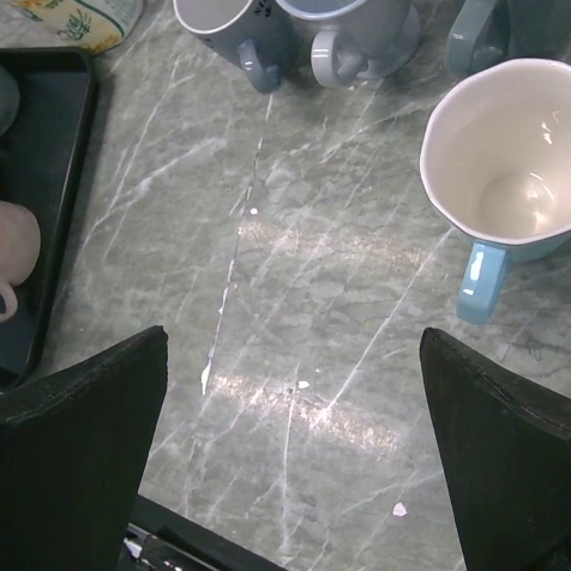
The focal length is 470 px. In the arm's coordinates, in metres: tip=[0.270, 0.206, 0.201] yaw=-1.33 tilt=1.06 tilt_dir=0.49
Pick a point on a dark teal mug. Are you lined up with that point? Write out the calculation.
Dark teal mug: pixel (497, 28)
Going straight down, the gripper lands at: (421, 342)
Gap right in the image: about 0.063 m
Gap up in the image: about 0.161 m
Image right, in the arm's axes = (cos(yaw), sin(yaw)) = (cos(-1.33), sin(-1.33)) = (0.238, -0.971)
Image up, in the arm's axes = (-sin(yaw), cos(yaw)) = (0.971, 0.238)
Move = gap right * image right + gap up * image up = 0.063 * (0.238, -0.971) + 0.161 * (0.971, 0.238) = (0.171, -0.023) m
New position = tip + move = (0.270, 0.206) + (0.171, -0.023) = (0.441, 0.183) m
Length of the move = sqrt(0.171^2 + (-0.023)^2) = 0.173 m
Lined up (within 0.02 m)? 0.173 >= 0.02, so no
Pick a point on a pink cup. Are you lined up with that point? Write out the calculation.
Pink cup: pixel (1, 229)
Going straight down, the gripper lands at: (421, 342)
Gap right in the image: about -0.374 m
Gap up in the image: about 0.105 m
Image right, in the arm's axes = (cos(yaw), sin(yaw)) = (cos(-1.33), sin(-1.33)) = (0.238, -0.971)
Image up, in the arm's axes = (-sin(yaw), cos(yaw)) = (0.971, 0.238)
Move = gap right * image right + gap up * image up = -0.374 * (0.238, -0.971) + 0.105 * (0.971, 0.238) = (0.013, 0.388) m
New position = tip + move = (0.270, 0.206) + (0.013, 0.388) = (0.283, 0.594) m
Length of the move = sqrt(0.013^2 + 0.388^2) = 0.388 m
Lined up (within 0.02 m)? 0.388 >= 0.02, so no
